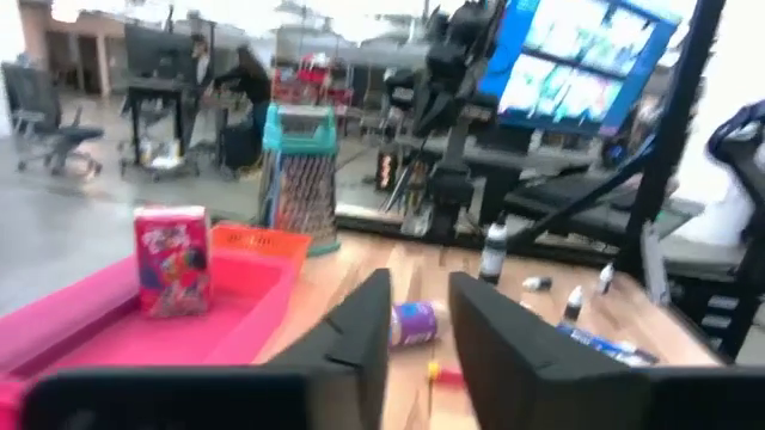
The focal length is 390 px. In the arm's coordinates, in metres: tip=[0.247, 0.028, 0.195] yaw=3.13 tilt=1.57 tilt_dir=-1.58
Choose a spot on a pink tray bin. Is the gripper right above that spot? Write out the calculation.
Pink tray bin: pixel (69, 320)
Where the gripper would land: below the image
Offset right in the image: about -0.291 m
Offset up in the image: about 0.207 m
Image right, in the arm's axes = (cos(yaw), sin(yaw)) = (cos(3.13), sin(3.13)) = (-1.000, 0.012)
Image up, in the arm's axes = (-sin(yaw), cos(yaw)) = (-0.012, -1.000)
Move = offset right * image right + offset up * image up = -0.291 * (-1.000, 0.012) + 0.207 * (-0.012, -1.000) = (0.289, -0.210) m
Goal = tip + move = (0.247, 0.028) + (0.289, -0.210) = (0.536, -0.182) m
Distance to move = sqrt(0.289^2 + (-0.210)^2) = 0.357 m
Lined up (within 0.02 m)? 0.357 >= 0.02, so no
